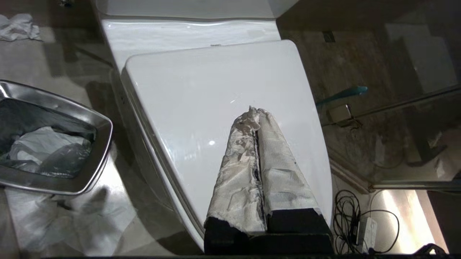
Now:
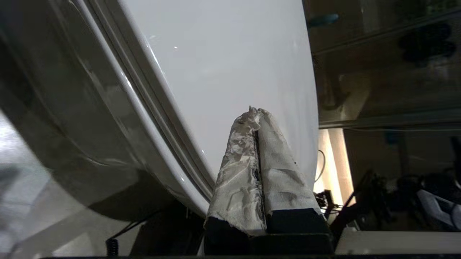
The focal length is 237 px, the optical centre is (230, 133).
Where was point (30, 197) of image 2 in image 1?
[123, 227]
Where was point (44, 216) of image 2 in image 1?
[128, 242]
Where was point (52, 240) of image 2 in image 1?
out of view
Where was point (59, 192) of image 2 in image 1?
[140, 226]
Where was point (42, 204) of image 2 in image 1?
[129, 233]
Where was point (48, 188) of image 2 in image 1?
[133, 222]
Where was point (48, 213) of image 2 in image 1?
[131, 240]
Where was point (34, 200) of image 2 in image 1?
[124, 229]
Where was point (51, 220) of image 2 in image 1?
[132, 246]
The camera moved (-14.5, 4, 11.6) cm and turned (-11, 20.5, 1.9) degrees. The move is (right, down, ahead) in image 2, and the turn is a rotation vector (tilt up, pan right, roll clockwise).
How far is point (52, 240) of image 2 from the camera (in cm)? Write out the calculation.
Match in image 1: out of view, so can't triangulate
Depth: about 50.7 cm
